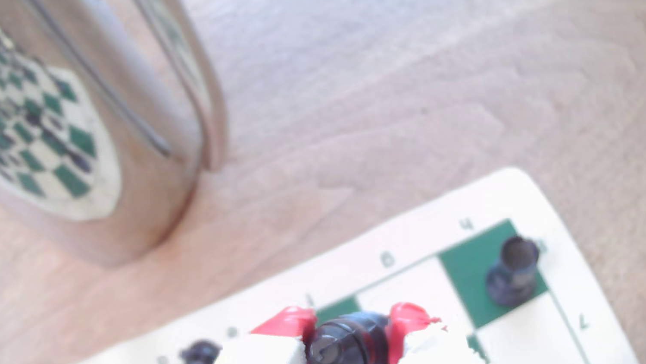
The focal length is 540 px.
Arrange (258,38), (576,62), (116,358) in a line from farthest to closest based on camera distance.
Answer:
(258,38), (576,62), (116,358)

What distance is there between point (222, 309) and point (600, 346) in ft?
0.547

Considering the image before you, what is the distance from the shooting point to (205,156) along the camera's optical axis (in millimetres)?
232

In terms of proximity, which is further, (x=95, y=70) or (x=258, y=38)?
(x=258, y=38)

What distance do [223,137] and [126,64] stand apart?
5.4 centimetres

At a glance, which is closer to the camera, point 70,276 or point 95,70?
point 95,70

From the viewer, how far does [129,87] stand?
206mm

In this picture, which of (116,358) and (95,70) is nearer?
(95,70)

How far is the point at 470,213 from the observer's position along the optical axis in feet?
0.739

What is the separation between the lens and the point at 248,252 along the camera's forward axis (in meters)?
0.240

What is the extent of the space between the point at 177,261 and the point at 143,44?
0.157m

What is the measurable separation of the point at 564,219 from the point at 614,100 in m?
0.078

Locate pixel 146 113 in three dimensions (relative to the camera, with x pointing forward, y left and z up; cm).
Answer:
(21.9, 7.7, 3.1)

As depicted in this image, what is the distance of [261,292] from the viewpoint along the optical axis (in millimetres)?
229

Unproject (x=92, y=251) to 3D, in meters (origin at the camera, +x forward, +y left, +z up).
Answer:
(0.236, 0.113, -0.032)

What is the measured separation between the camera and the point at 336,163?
0.251 meters

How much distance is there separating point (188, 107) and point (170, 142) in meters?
0.038

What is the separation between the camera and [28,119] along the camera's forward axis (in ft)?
0.540

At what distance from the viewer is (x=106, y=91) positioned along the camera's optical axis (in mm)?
192

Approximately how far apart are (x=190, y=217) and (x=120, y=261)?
0.043 m

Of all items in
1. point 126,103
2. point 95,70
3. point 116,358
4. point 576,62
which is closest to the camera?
point 95,70

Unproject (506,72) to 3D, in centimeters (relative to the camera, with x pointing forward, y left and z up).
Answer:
(25.6, -9.4, 5.8)

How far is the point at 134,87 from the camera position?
20.9 centimetres
